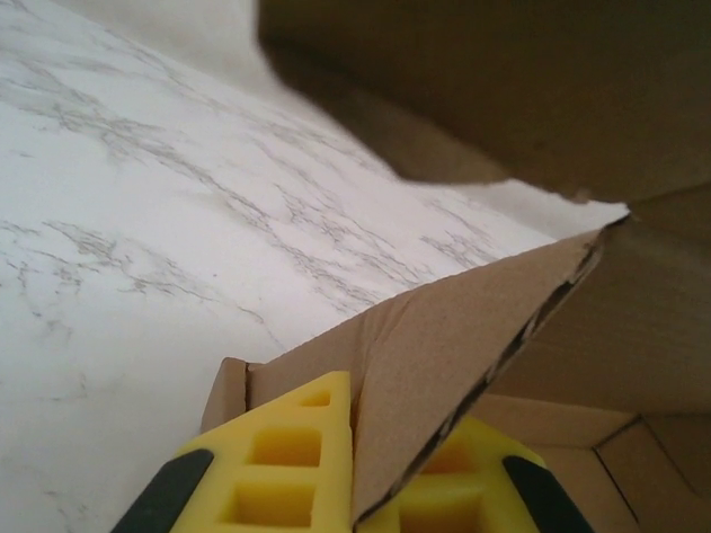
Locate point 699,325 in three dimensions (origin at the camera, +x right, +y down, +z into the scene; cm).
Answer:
(9.4, 1.6, 12.0)

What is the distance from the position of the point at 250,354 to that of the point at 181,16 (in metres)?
0.456

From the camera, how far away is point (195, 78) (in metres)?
0.486

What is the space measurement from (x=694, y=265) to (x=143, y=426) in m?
0.203

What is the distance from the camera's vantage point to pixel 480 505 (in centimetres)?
5.7

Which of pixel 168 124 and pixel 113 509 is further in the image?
pixel 168 124

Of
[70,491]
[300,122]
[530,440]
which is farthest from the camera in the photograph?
[300,122]

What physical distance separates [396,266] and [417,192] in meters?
0.180

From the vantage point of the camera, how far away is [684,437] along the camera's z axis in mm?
264

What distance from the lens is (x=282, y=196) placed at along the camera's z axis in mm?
383

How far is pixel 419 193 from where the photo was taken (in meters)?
0.533

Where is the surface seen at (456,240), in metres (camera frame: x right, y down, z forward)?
(0.110, -0.028, 0.480)

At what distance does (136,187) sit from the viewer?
0.304 metres

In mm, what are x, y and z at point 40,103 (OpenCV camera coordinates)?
(-235, -122, 325)

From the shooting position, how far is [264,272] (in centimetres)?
30.0

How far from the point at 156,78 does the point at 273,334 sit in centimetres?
32.9

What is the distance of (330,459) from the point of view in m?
0.062

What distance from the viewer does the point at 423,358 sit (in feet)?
0.228

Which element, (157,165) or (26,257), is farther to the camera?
(157,165)

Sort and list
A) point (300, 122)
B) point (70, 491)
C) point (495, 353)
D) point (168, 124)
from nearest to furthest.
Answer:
point (495, 353), point (70, 491), point (168, 124), point (300, 122)

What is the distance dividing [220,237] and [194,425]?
142 mm

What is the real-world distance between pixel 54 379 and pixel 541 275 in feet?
0.676

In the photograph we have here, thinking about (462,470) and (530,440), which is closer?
(462,470)
